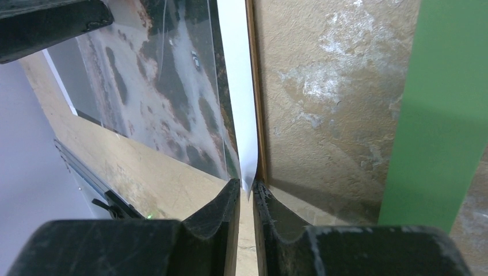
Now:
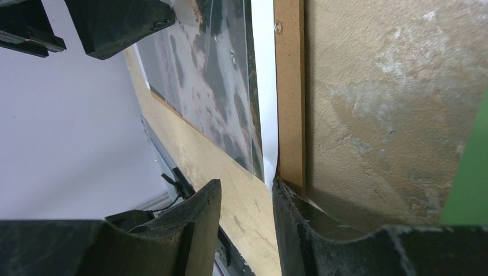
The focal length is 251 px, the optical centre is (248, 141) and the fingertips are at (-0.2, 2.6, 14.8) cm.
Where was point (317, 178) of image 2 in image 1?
[275, 160]
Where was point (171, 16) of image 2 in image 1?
[107, 16]
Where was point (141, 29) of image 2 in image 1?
[69, 30]
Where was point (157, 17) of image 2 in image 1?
[91, 16]
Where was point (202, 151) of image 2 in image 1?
[144, 163]
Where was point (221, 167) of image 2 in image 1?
[168, 175]
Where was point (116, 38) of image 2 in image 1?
[33, 41]
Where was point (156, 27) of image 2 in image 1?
[90, 28]
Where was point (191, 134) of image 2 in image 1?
[129, 147]
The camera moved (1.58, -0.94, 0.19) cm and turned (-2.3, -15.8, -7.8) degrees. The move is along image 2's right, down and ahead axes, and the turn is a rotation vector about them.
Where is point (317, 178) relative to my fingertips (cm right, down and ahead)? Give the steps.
In image 1: (275, 160)
Lens distortion: small
Corrected for the turn = (275, 160) rotated by (2.3, 15.8, 7.8) degrees = (346, 159)
Disparity in x = 346 - 317 = 29 px
Pixels from centre = 346 - 248 = 98 px
Depth = (focal length * move right - pixels from centre * move ahead) / disparity = (251 * 1.58 - 98 * 0.19) / 29 = (396.58 - 18.62) / 29 = 377.96 / 29 = 13.0 cm
Right of the camera = (x - centre x) * depth / focal length = (317 - 248) * 13.0 / 251 = 3.6 cm
Down from the camera = (y - centre y) * depth / focal length = (178 - 141) * 13.0 / 251 = 1.9 cm
Offset = (right, down, depth) - fingertips = (3.6, 1.9, 13.0) - (-0.2, 2.6, 14.8) = (3.8, -0.7, -1.8) cm
Would the fingertips close on that exact spot? maybe
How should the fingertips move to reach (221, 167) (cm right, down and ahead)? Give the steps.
In image 1: (168, 175)
Lens distortion: small
Corrected for the turn = (168, 175) rotated by (2.3, 15.8, 7.8) degrees = (237, 157)
Disparity in x = 237 - 221 = 16 px
Pixels from centre = 237 - 248 = -11 px
Depth = (focal length * move right - pixels from centre * move ahead) / disparity = (251 * 1.58 - (-11) * 0.19) / 16 = (396.58 - (-2.09)) / 16 = 398.67 / 16 = 24.9 cm
Right of the camera = (x - centre x) * depth / focal length = (221 - 248) * 24.9 / 251 = -2.7 cm
Down from the camera = (y - centre y) * depth / focal length = (167 - 141) * 24.9 / 251 = 2.6 cm
Offset = (right, down, depth) - fingertips = (-2.7, 2.6, 24.9) - (-0.2, 2.6, 14.8) = (-2.5, 0.0, 10.1) cm
Would the fingertips close on that exact spot? no
